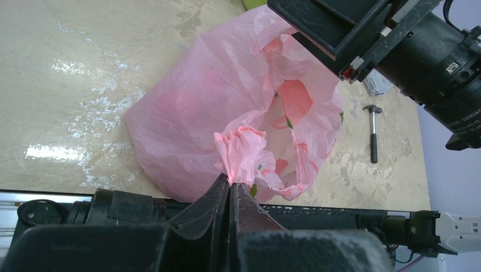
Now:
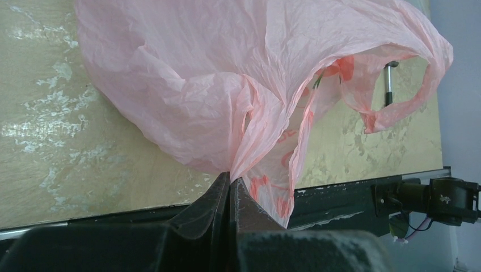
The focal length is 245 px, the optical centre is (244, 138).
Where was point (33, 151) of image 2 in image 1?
[79, 137]
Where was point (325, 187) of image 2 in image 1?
[310, 208]
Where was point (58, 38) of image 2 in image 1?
[112, 61]
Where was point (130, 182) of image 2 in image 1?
[144, 173]
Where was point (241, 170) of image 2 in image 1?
moved
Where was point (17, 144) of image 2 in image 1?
[69, 130]
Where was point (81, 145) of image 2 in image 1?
[113, 139]
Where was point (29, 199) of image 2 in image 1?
[68, 173]
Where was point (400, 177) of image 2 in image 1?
[386, 212]
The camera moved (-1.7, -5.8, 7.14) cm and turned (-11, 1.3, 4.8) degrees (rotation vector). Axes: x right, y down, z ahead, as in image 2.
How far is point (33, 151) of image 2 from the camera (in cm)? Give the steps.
Match in image 1: (79, 137)
Lens distortion: small
Corrected for the turn = (79, 137) rotated by (11, -1.3, -4.8) degrees = (67, 104)
Shift in y = 104 - 151 = -47 px
Pixels from centre = 104 - 138 = -34 px
Depth = (focal length * move down - pixels from centre * move ahead) / shift = (245 * (-5.8) - (-34) * 7.14) / (-47) = (-1421 - (-242.76)) / (-47) = -1178.24 / (-47) = 25.1 cm
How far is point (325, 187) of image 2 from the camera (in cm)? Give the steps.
Match in image 1: (310, 208)
Lens distortion: small
Corrected for the turn = (310, 208) rotated by (11, -1.3, -4.8) degrees = (305, 154)
Shift in y = 154 - 187 = -33 px
Pixels from centre = 154 - 138 = 16 px
Depth = (focal length * move down - pixels from centre * move ahead) / shift = (245 * (-5.8) - 16 * 7.14) / (-33) = (-1421 - 114.24) / (-33) = -1535.24 / (-33) = 46.5 cm
